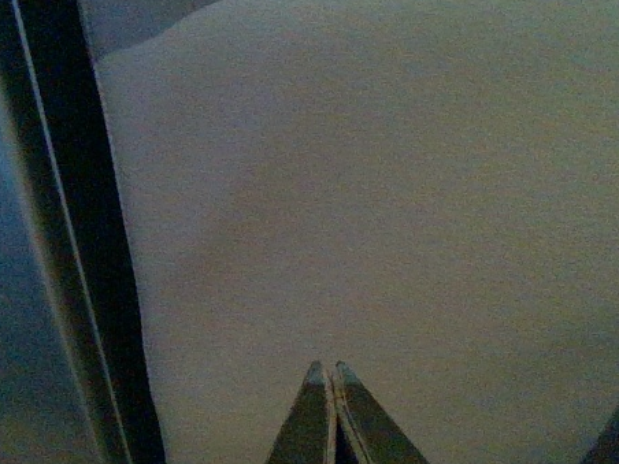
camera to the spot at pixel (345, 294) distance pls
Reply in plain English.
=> The camera is 27.4 cm from the spot at pixel (345, 294).
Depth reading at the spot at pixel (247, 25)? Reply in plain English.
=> I'd estimate 21.8 cm.
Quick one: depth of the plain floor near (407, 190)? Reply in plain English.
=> Around 25.1 cm.
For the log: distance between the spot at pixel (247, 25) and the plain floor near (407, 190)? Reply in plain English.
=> Roughly 9.9 cm.
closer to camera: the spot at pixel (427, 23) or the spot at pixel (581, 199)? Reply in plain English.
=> The spot at pixel (427, 23) is closer to the camera.
